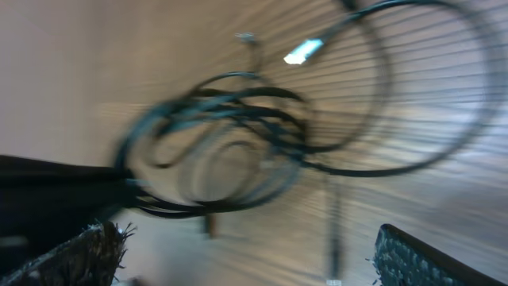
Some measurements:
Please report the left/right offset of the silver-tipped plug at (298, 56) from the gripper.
Right by 4.8 cm.
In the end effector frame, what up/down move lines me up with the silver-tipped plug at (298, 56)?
Up by 4.1 cm.
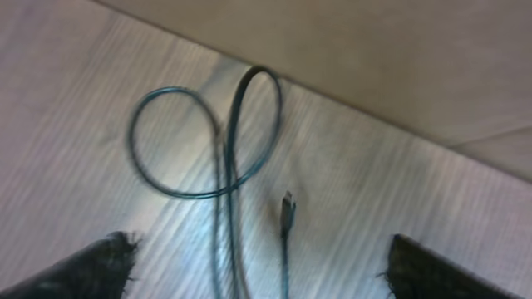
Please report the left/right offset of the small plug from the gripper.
Right by 2.0 cm.
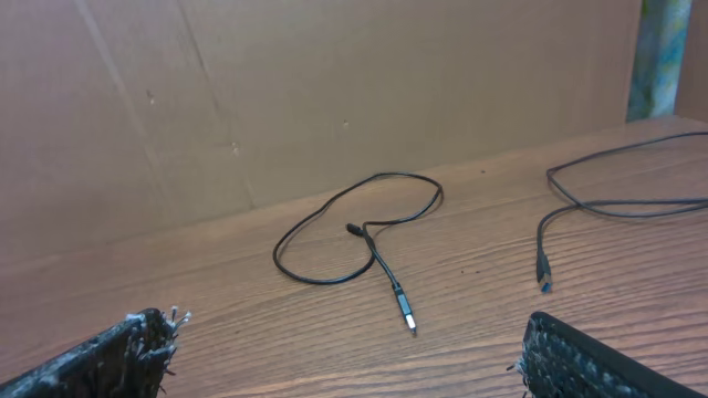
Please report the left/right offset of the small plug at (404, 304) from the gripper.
Right by 4.9 cm.
